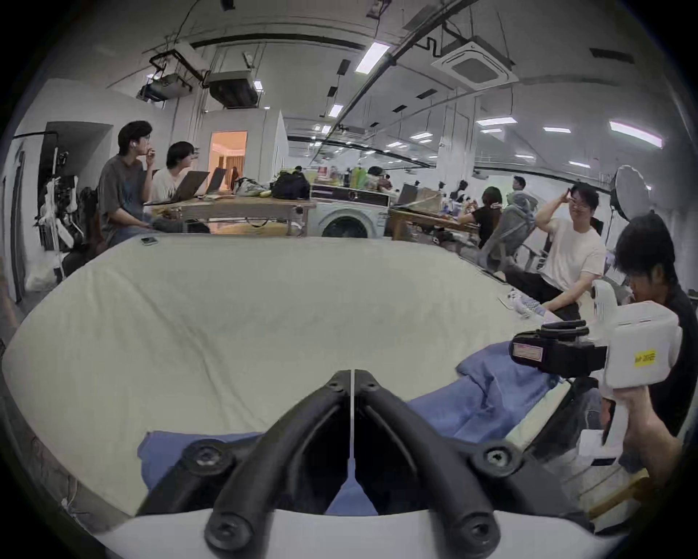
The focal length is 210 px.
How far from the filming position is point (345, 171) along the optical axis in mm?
1471

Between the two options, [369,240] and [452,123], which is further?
[452,123]

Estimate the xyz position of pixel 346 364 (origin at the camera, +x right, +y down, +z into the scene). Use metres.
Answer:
(-0.005, 0.140, 0.326)

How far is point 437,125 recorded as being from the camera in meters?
5.473

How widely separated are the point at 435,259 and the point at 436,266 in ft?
0.408

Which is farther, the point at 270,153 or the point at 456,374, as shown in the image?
the point at 270,153

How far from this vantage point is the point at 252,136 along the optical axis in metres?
4.560

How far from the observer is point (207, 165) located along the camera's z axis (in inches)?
176.80

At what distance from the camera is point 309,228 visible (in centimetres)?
141.6

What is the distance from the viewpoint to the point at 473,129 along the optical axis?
15.878 ft

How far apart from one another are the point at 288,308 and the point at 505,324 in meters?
0.605

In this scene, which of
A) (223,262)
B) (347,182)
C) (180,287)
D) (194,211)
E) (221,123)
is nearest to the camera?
(180,287)

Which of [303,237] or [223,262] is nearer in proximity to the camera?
[223,262]

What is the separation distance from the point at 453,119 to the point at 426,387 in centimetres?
760.6

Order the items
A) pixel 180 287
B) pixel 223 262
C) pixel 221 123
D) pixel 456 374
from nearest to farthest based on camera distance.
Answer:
pixel 456 374 → pixel 180 287 → pixel 223 262 → pixel 221 123

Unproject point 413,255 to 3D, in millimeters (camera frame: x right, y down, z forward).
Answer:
(331, -130, 1041)

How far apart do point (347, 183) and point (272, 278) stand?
3.682ft

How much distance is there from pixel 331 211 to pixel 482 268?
1.040 m

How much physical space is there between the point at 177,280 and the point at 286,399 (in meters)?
0.473

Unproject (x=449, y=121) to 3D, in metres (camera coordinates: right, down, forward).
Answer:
(3.219, -5.135, 4.893)

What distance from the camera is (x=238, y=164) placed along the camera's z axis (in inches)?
192.89

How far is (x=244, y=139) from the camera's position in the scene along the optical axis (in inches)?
180.47

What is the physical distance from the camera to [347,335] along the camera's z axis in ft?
1.292
